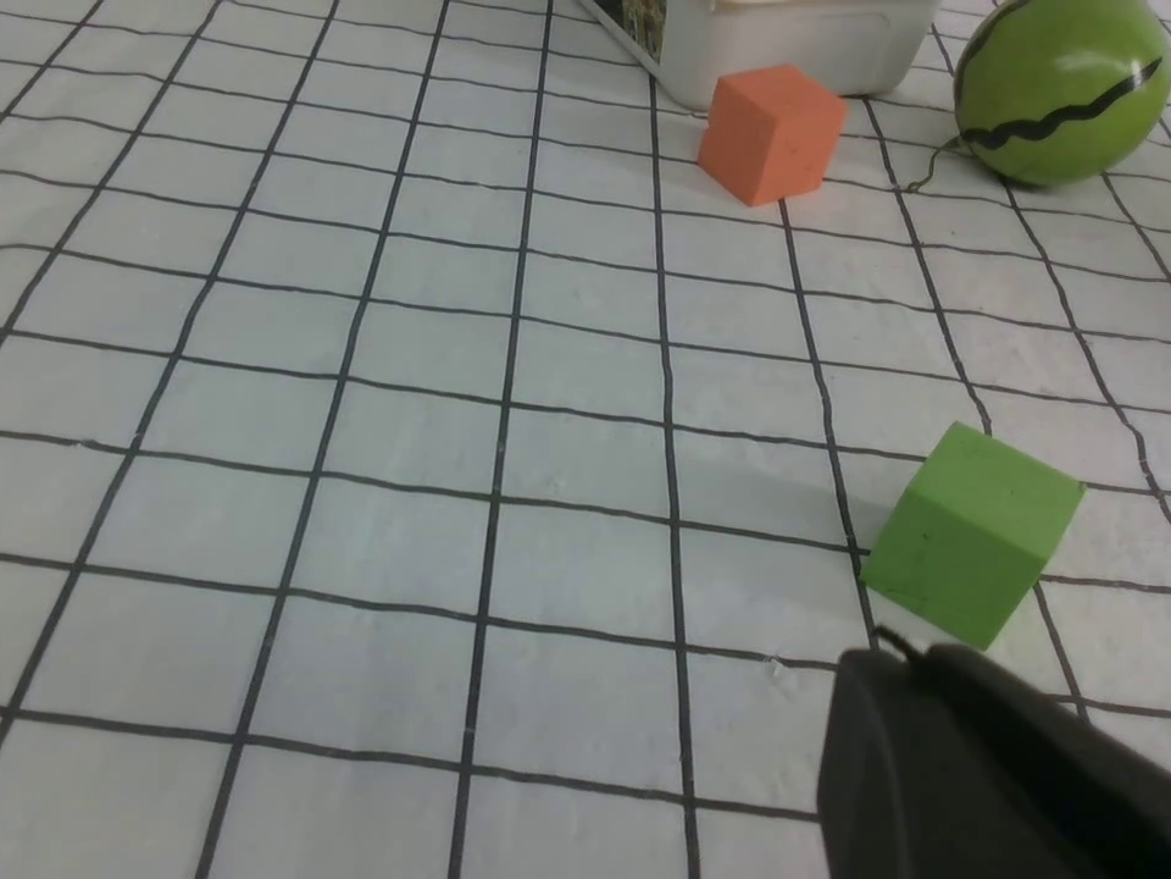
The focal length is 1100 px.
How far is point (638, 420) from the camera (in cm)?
31.4
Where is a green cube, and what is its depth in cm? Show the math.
Position in the image: (970, 530)
Endpoints: (923, 618), (1019, 452)
Apparent size = sqrt((1019 - 923)**2 + (618 - 452)**2) = 192 px
Real size ~ 4.6 cm
Depth = focal length * real size / apparent size = 1100 * 4.6 / 192 = 26.4 cm
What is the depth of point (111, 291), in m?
0.329
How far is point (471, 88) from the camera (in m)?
0.450
